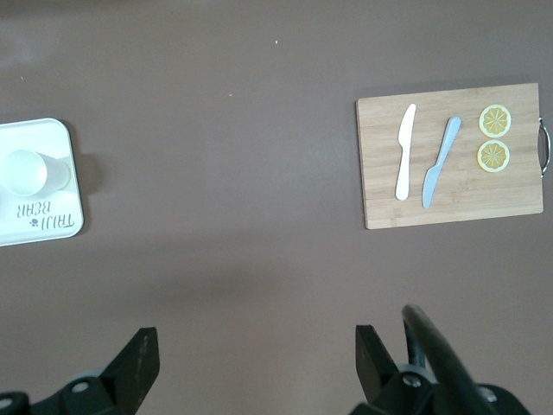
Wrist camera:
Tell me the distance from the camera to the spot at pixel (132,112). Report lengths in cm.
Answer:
61.3
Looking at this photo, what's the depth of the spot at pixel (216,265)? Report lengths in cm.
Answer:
63.1
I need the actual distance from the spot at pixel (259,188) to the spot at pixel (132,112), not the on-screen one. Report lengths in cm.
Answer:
27.2
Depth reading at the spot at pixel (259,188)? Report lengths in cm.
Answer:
62.2
